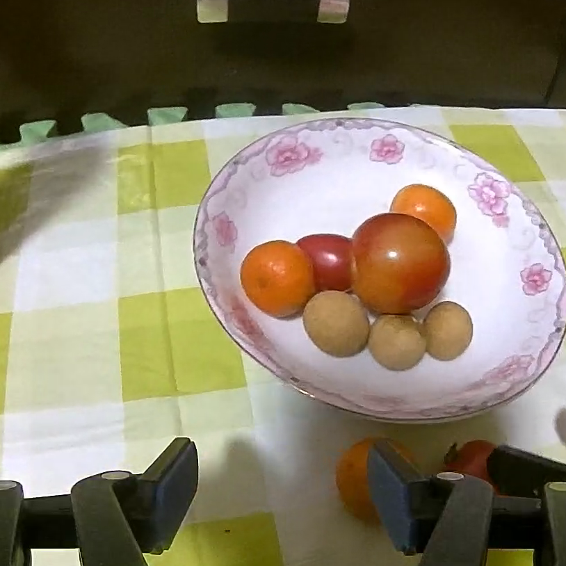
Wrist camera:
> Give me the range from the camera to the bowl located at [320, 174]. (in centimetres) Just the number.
28
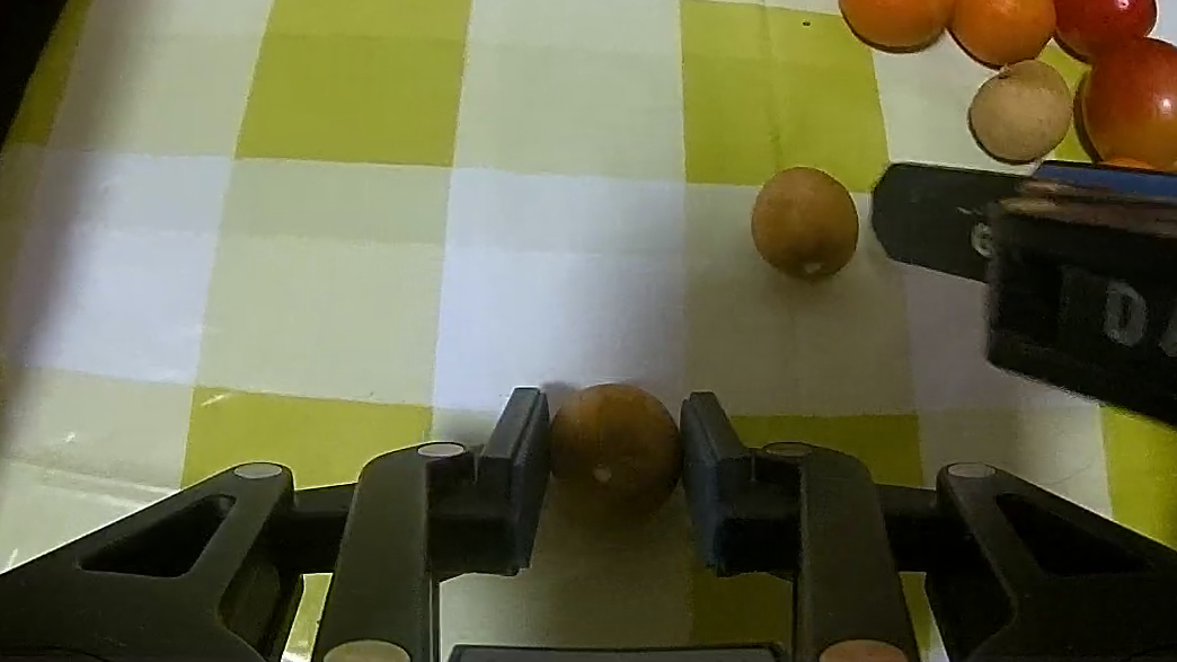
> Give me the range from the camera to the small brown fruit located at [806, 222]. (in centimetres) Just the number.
18
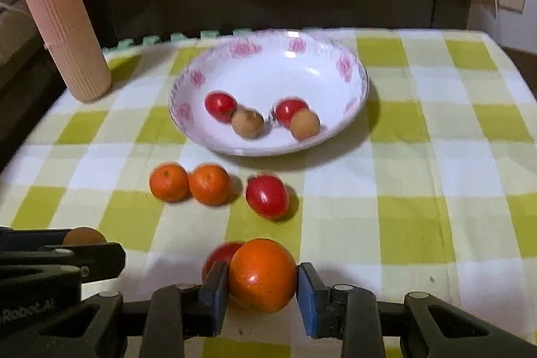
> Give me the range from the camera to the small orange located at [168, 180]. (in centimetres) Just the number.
26
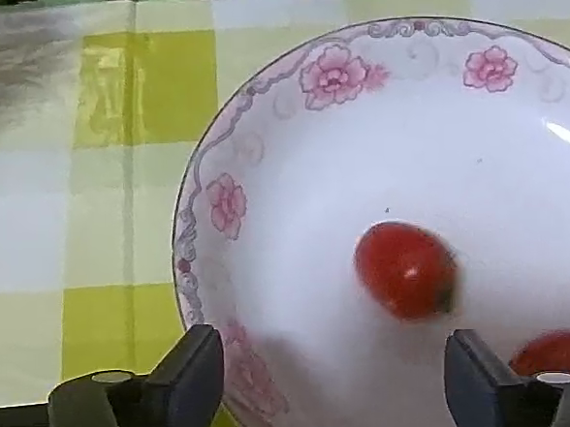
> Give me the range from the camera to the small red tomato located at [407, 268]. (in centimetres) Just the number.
22
